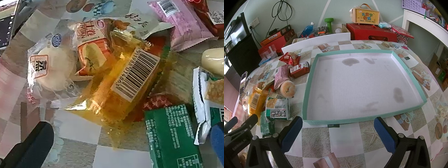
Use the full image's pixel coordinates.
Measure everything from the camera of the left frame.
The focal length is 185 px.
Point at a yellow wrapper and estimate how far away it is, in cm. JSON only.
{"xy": [129, 83], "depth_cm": 15.9}
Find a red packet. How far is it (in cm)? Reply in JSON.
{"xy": [156, 101], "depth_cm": 17.7}
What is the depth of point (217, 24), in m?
0.236
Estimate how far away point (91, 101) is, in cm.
16.0
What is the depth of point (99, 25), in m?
0.229
